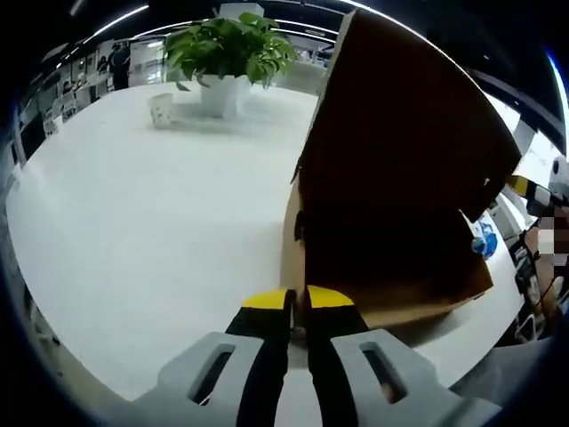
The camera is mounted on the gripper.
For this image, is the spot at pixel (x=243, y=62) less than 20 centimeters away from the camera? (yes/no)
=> No
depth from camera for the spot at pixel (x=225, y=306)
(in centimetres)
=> Roughly 16.3 centimeters from the viewpoint.
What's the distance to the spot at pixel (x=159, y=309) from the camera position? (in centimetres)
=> It's about 13.7 centimeters away.
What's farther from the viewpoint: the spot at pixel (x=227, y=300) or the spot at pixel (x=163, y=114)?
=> Probably the spot at pixel (x=163, y=114).
